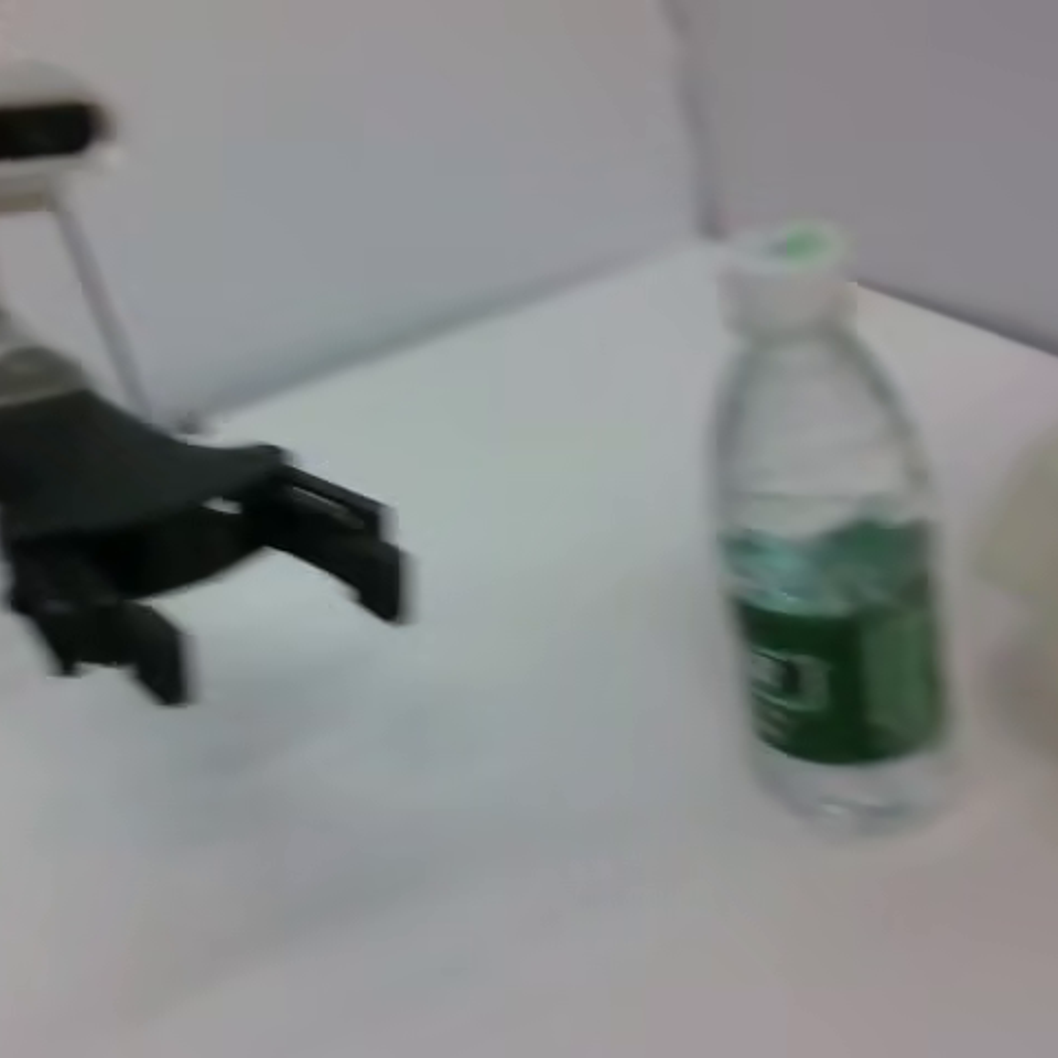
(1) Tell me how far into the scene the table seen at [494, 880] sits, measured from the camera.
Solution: It's about 431 mm away.
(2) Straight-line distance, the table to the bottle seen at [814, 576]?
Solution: Somewhere around 142 mm.
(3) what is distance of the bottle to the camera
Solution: Approximately 375 mm.
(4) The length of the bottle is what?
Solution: Approximately 185 mm.
